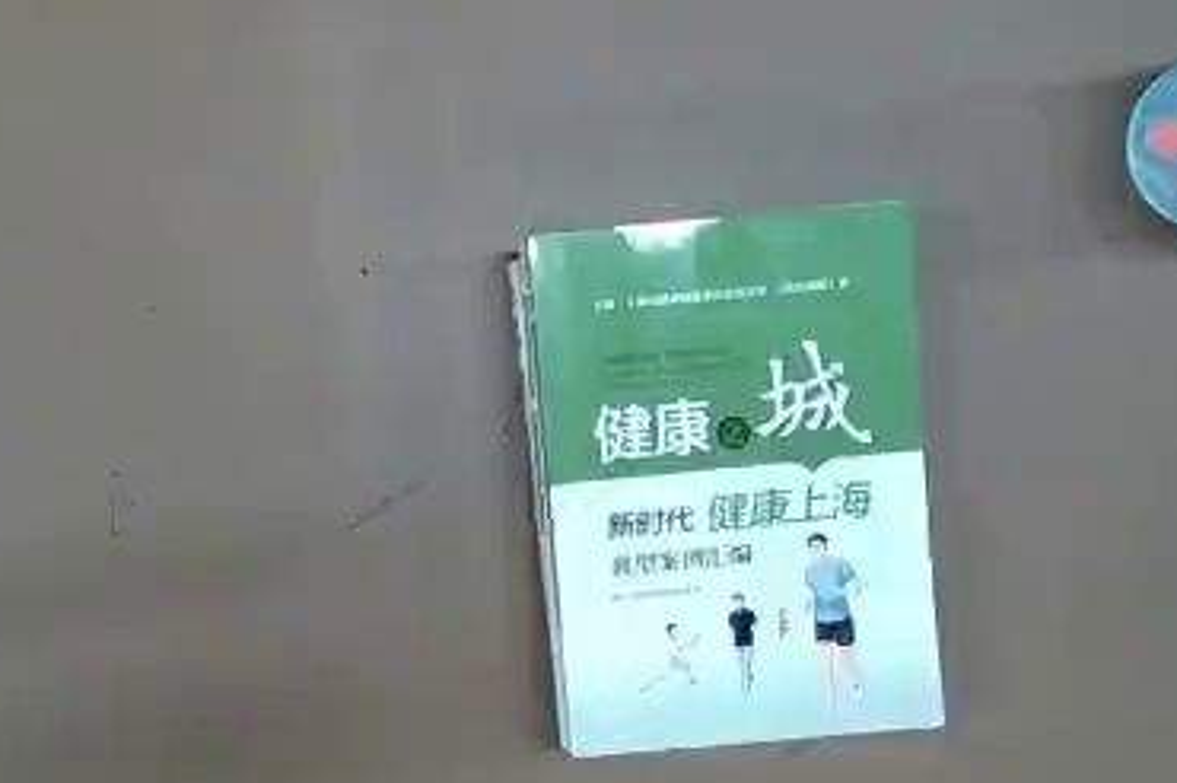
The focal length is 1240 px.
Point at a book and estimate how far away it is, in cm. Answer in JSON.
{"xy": [723, 431], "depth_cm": 55.6}
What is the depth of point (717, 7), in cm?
58.7
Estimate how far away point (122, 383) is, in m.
0.596
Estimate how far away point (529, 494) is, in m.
0.599
